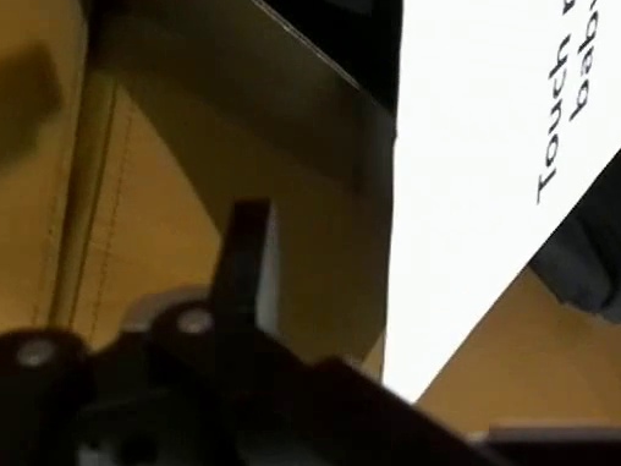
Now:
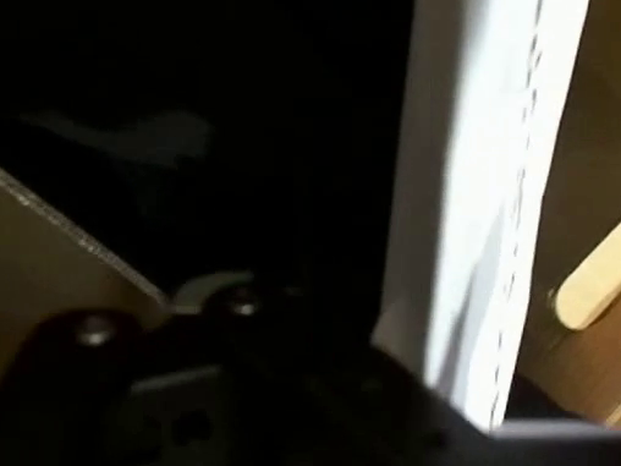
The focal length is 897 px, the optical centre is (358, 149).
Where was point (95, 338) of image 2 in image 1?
on the gripper
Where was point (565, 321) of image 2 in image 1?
out of view
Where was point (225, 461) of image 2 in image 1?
on the gripper
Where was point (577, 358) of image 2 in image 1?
out of view
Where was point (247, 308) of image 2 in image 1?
on the gripper
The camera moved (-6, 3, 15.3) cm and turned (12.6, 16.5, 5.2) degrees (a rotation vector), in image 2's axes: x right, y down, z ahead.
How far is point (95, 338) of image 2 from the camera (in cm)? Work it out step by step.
In image 1: it moves with the camera, so can't triangulate
Depth by eye ~ 10.9 cm
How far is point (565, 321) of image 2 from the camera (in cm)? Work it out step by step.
In image 1: out of view, so can't triangulate
Depth by eye ~ 46.9 cm
